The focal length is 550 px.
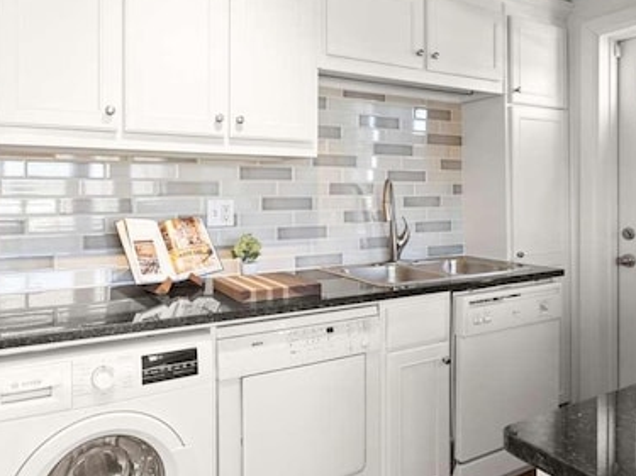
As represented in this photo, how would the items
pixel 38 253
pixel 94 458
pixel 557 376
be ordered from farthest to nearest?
pixel 557 376 → pixel 38 253 → pixel 94 458

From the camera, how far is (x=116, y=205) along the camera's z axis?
218 cm

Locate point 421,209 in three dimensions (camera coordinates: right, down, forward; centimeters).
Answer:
(56, -16, 296)

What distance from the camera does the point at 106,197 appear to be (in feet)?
7.09

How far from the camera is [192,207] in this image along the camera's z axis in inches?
91.8

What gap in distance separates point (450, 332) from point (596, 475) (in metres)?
1.61

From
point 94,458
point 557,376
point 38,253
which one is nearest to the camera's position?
point 94,458

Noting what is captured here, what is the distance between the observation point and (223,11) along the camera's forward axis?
6.55ft

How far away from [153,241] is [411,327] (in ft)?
3.43

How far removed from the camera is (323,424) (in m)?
1.95

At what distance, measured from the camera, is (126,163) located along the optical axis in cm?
219

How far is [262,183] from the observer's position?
8.14ft

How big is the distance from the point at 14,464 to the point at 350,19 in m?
1.93

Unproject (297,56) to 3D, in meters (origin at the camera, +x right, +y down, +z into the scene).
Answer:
(-0.08, -0.73, 2.16)

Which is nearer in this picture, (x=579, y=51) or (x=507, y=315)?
(x=507, y=315)

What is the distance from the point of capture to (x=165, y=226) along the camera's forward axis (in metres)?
2.20

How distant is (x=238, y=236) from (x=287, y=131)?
0.54 meters

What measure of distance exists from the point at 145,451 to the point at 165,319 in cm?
41

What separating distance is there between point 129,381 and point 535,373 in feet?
5.93

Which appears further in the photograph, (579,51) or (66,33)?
(579,51)

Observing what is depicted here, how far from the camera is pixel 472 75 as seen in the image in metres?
2.63

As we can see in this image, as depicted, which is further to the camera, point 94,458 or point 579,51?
point 579,51

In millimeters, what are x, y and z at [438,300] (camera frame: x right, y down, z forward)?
(482, 247, 2217)
